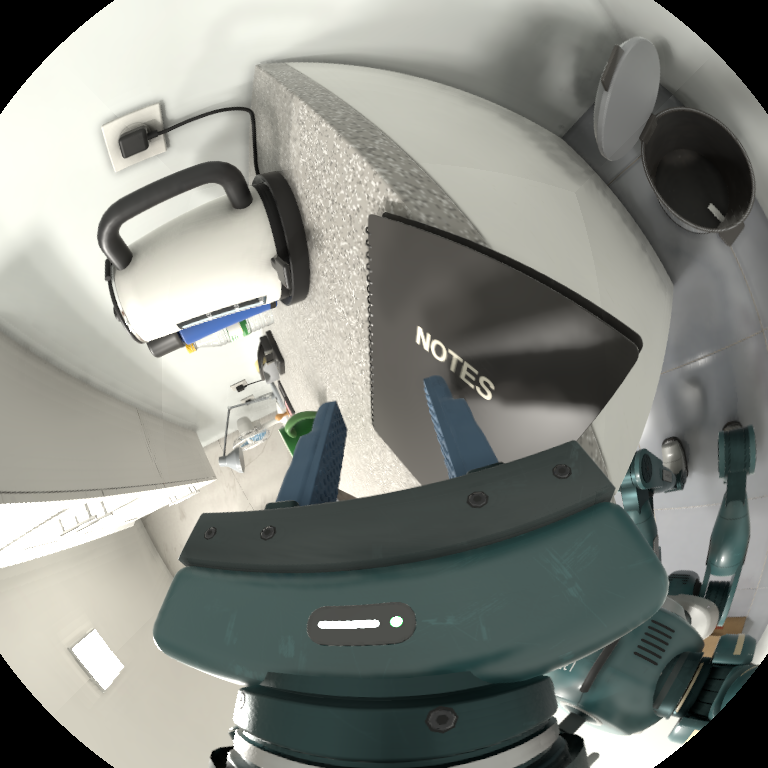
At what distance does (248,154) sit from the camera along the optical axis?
314 mm

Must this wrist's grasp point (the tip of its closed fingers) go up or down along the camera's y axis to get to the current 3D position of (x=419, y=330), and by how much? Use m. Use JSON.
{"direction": "up", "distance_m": 0.041}

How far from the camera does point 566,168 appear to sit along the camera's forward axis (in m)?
0.329

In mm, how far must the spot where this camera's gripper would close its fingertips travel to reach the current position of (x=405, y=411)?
62

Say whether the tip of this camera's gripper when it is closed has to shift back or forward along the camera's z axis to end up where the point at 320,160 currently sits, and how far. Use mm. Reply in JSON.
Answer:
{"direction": "forward", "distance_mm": 20}

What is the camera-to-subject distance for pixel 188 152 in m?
0.244

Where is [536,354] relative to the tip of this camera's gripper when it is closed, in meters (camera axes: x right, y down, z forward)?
(0.058, -0.023, -0.056)

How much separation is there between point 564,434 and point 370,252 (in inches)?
5.61

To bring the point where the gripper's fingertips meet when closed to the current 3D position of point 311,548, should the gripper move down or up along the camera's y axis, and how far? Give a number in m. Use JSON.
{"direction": "down", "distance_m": 0.025}

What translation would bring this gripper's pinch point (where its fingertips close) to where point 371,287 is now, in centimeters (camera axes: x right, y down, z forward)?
(-0.8, -7.4, 2.3)

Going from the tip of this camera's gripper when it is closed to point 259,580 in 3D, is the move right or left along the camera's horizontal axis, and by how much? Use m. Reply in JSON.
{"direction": "left", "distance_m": 0.026}

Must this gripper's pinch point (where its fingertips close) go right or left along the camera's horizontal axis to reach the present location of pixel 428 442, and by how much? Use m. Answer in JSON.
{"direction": "right", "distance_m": 0.033}

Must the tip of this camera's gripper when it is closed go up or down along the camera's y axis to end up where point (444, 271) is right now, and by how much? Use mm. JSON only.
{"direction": "up", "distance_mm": 62}

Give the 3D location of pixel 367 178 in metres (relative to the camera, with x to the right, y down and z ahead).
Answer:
(-0.010, -0.127, 0.143)

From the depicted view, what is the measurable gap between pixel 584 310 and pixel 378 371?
16.5cm

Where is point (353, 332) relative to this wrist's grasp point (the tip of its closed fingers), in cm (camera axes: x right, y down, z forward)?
(-2.8, -6.0, 10.8)

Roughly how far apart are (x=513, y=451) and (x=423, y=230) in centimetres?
11.5

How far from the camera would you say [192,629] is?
0.033 meters

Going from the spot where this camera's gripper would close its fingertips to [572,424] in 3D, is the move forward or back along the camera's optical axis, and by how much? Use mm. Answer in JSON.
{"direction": "back", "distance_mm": 60}

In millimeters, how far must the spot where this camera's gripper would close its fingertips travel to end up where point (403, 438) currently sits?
93
